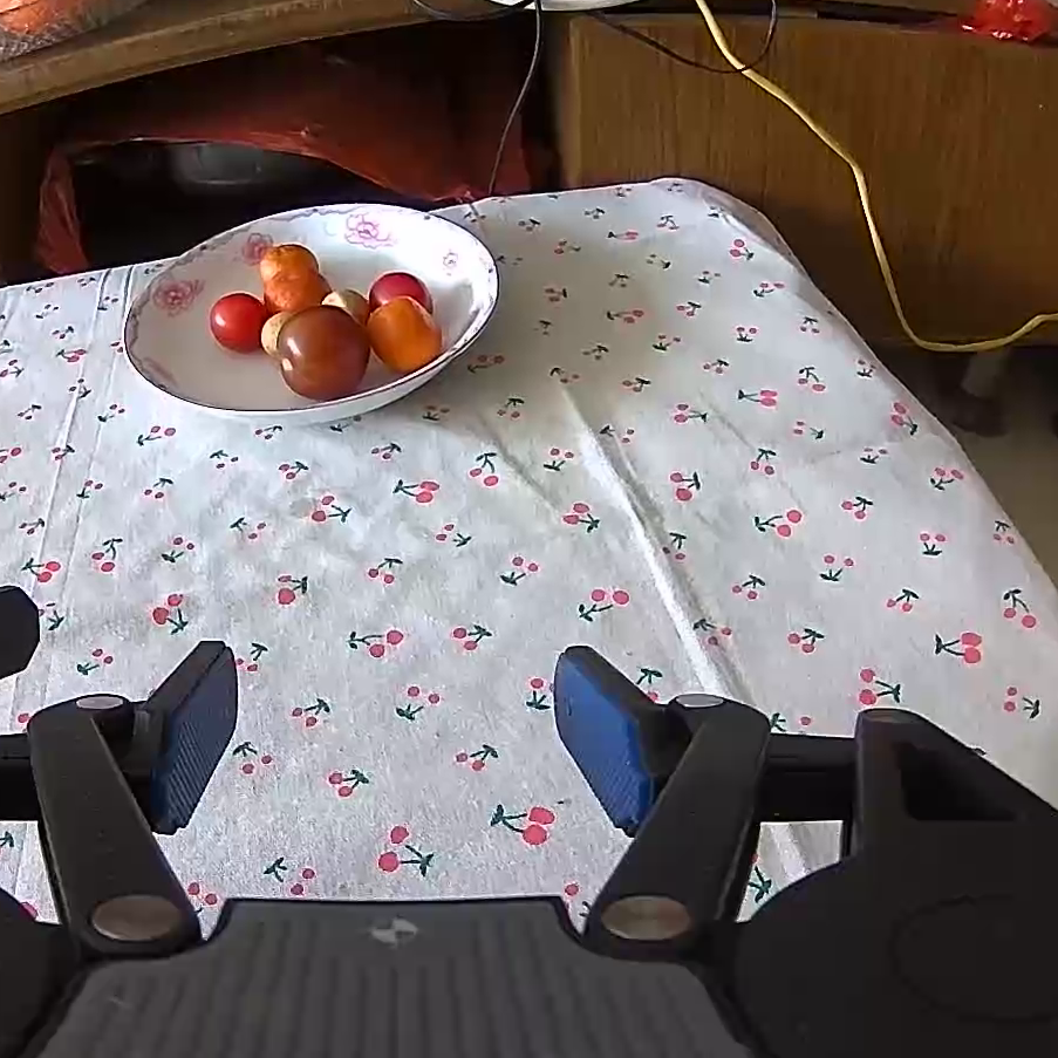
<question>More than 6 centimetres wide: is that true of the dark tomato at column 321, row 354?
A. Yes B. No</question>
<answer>B</answer>
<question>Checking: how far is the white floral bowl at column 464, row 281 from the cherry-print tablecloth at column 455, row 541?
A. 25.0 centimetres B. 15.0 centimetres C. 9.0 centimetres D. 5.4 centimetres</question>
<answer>B</answer>
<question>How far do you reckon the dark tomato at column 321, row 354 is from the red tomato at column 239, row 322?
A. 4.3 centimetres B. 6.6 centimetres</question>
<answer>B</answer>
